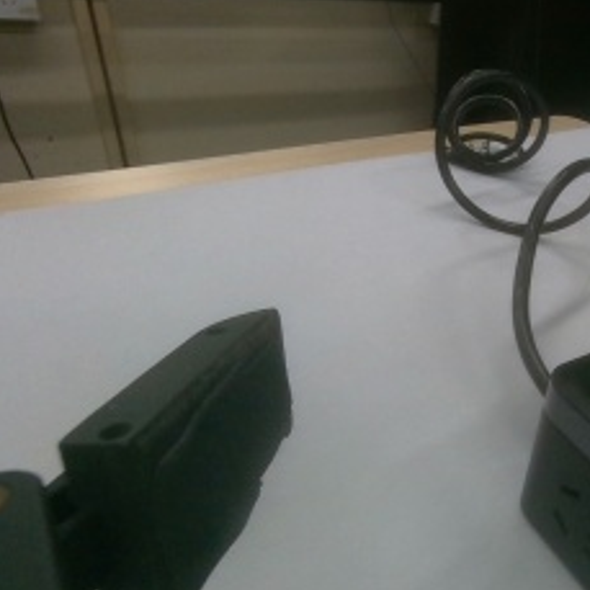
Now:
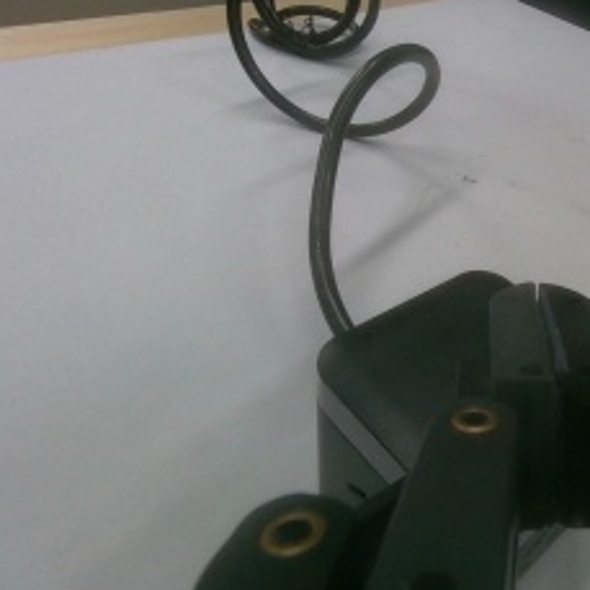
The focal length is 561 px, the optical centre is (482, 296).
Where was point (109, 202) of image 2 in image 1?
[345, 273]
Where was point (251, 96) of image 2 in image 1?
[440, 201]
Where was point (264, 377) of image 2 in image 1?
[468, 413]
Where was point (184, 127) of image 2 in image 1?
[394, 222]
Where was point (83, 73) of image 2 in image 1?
[320, 181]
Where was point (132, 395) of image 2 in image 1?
[371, 415]
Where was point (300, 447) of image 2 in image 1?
[500, 470]
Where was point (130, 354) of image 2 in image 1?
[367, 385]
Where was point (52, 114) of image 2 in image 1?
[302, 210]
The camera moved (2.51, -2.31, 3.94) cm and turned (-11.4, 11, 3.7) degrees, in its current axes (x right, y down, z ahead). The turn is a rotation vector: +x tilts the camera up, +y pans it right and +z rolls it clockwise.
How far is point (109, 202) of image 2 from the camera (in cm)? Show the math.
Match in image 1: (345, 273)
Lens distortion: small
Without the rotation = (345, 273) rotated by (11.4, -11, -3.7) degrees = (212, 166)
Parallax in x = 212 − 109 = 103 px
Pixels from centre = 212 − 482 = -270 px
Depth = (focal length × move right − pixels from centre × move ahead) ÷ parallax = (561 × 2.51 − (-270) × 3.94) ÷ 103 = (1408.11 − (-1063.8)) ÷ 103 = 2471.91 ÷ 103 = 24.0 cm
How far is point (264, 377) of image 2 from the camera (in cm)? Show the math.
Match in image 1: (468, 413)
Lens distortion: small
Without the rotation = (468, 413) rotated by (11.4, -11, -3.7) degrees = (364, 305)
Parallax in x = 364 − 264 = 100 px
Pixels from centre = 364 − 482 = -118 px
Depth = (focal length × move right − pixels from centre × move ahead) ÷ parallax = (561 × 2.51 − (-118) × 3.94) ÷ 100 = (1408.11 − (-464.92)) ÷ 100 = 1873.03 ÷ 100 = 18.7 cm
